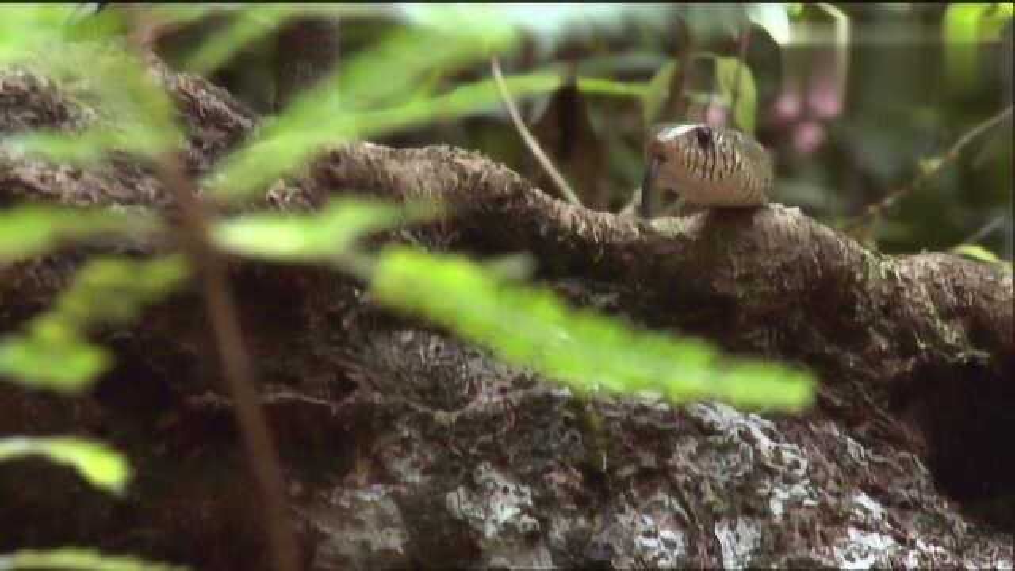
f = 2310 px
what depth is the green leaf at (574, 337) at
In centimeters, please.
Around 38.2 cm.
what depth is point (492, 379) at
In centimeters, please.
Around 56.6 cm.
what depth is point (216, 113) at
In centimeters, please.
Around 55.8 cm.
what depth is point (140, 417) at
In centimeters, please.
Around 54.0 cm.
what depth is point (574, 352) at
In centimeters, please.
Around 38.1 cm.
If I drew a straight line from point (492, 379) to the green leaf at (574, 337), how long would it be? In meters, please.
Around 0.184 m.
